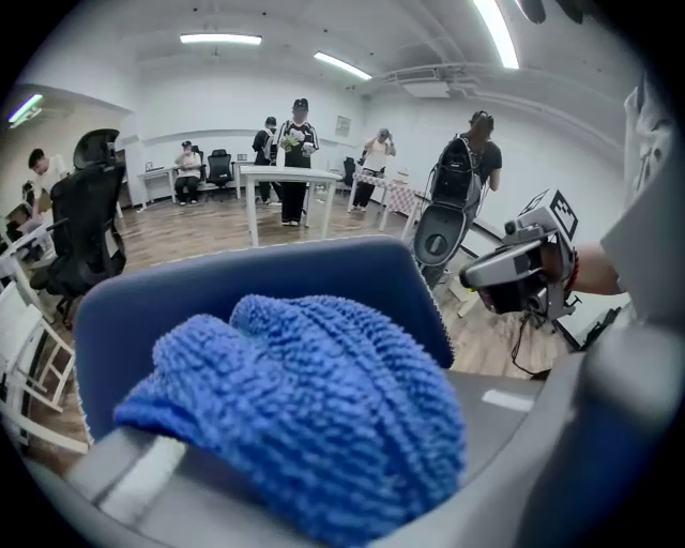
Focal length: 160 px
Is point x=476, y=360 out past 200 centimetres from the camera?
No
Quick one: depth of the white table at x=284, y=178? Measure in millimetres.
1244 millimetres, roughly.
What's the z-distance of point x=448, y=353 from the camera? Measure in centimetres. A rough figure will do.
20 centimetres.
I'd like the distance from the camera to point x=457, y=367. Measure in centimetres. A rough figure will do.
Point x=457, y=367 sits about 82 centimetres away.
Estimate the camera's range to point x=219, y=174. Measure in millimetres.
2643 millimetres, roughly.
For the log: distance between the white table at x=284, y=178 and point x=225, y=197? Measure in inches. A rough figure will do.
The distance is about 106 inches.
